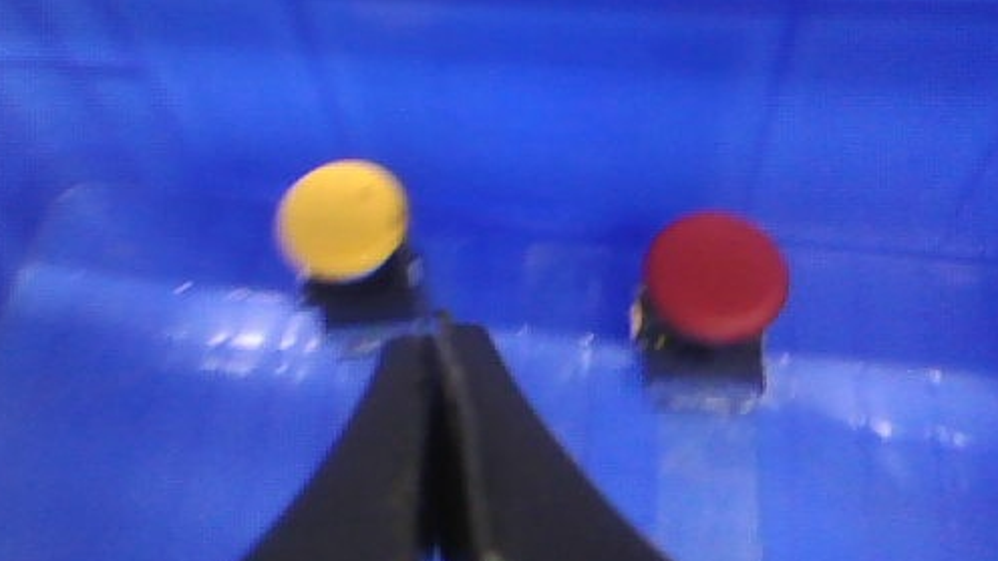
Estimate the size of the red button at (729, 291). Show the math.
Physical size ≈ 3.5 cm
Edge pixels: (666, 228), (764, 326)
Apparent size = sqrt((764 - 666)^2 + (326 - 228)^2) = 139 px
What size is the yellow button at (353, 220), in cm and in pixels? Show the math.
Physical size ≈ 3.8 cm
Edge pixels: (276, 220), (407, 220)
Apparent size = 407 - 276 = 131 px
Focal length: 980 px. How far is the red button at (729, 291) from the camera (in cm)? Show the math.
Distance from the camera = focal length * physical size / apparent size = 980 * 3.5 / 139 = 24.7 cm
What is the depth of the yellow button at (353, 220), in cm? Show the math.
Distance from the camera = focal length * physical size / apparent size = 980 * 3.8 / 131 = 28.4 cm
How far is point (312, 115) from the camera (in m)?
0.323
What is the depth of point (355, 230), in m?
0.282
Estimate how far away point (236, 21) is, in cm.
29.0
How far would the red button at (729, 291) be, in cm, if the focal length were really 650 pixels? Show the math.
Distance from the camera = focal length * physical size / apparent size = 650 * 3.5 / 139 = 16.4 cm
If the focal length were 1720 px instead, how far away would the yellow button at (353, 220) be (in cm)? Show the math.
Distance from the camera = focal length * physical size / apparent size = 1720 * 3.8 / 131 = 49.9 cm
